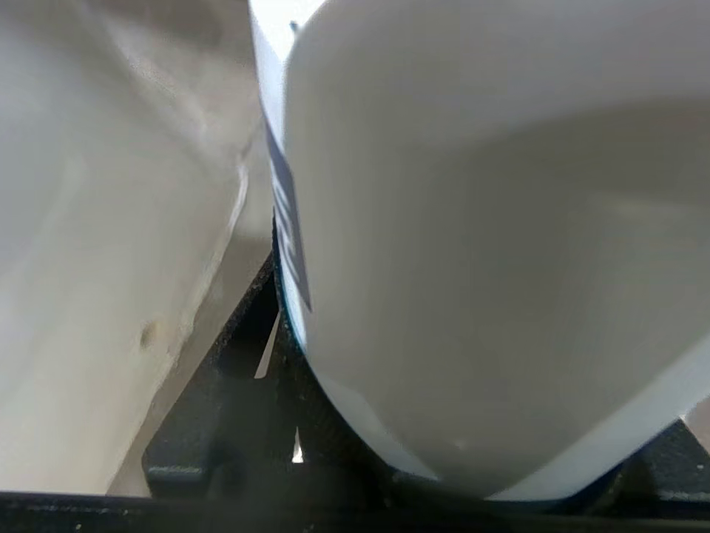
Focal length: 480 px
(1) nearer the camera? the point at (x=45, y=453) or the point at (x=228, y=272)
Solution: The point at (x=45, y=453).
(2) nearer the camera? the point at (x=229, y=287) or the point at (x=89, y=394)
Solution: The point at (x=89, y=394).
